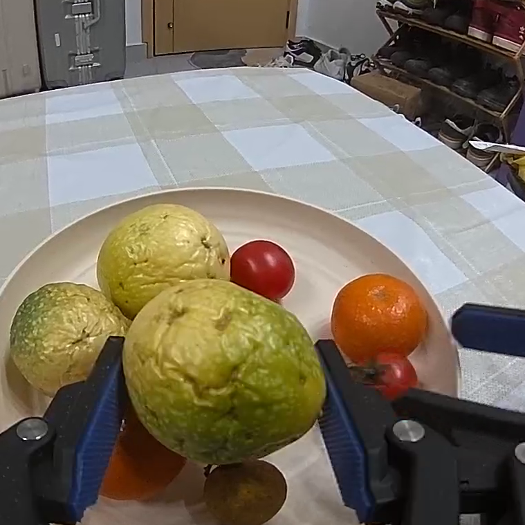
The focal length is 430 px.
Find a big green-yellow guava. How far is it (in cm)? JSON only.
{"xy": [225, 374], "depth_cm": 8.4}
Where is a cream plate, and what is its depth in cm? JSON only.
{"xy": [330, 247], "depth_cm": 21.1}
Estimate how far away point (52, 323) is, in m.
0.14
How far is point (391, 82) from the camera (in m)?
1.68
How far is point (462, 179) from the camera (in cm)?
32.7
